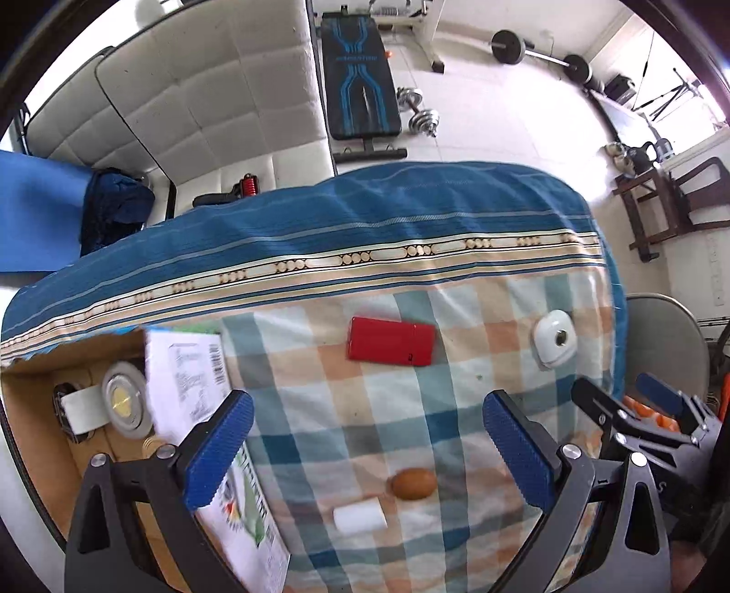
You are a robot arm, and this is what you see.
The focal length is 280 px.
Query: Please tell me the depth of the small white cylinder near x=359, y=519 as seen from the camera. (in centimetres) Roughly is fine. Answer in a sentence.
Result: Along the camera's viewing axis, the small white cylinder near x=359, y=519 is 19 centimetres out.
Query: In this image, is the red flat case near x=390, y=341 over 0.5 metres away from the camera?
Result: No
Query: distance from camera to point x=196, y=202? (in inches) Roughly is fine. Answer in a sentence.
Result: The depth of point x=196, y=202 is 20 inches.
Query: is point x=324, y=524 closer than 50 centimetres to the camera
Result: Yes
